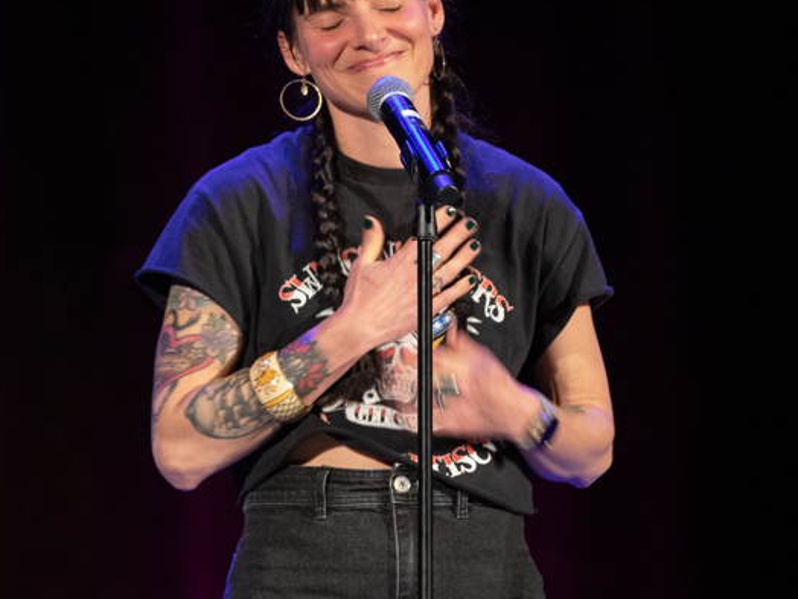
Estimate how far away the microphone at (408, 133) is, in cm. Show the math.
Edges: (379, 79), (453, 205)
True span across the view: about 17.2 cm
Apparent span = sqrt((453 - 379)^2 + (205 - 79)^2) = 146 px
Focal length: about 6420 px
Depth = focal length * true span / apparent span = 6420 * 17.2 / 146 = 756.3 cm
